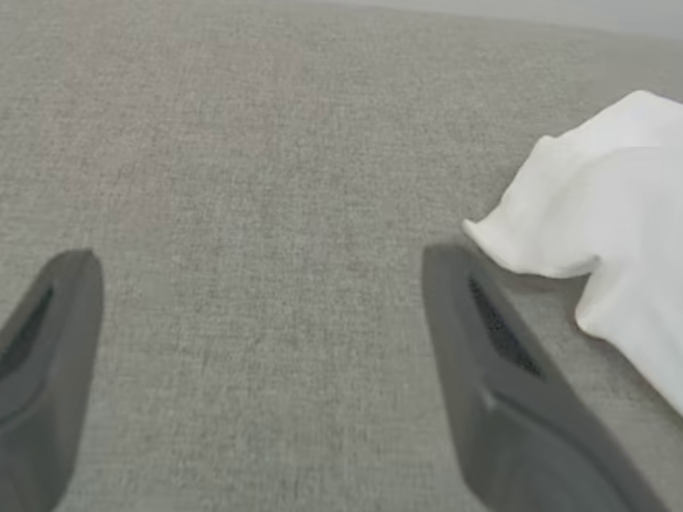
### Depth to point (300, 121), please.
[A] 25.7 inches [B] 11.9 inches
[B] 11.9 inches

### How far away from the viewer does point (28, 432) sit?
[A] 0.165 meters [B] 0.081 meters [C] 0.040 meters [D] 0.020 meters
[B] 0.081 meters

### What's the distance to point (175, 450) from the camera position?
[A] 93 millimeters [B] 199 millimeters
[B] 199 millimeters

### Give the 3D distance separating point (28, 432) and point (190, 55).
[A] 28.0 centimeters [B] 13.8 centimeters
[A] 28.0 centimeters

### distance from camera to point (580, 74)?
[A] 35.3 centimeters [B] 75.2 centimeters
[A] 35.3 centimeters

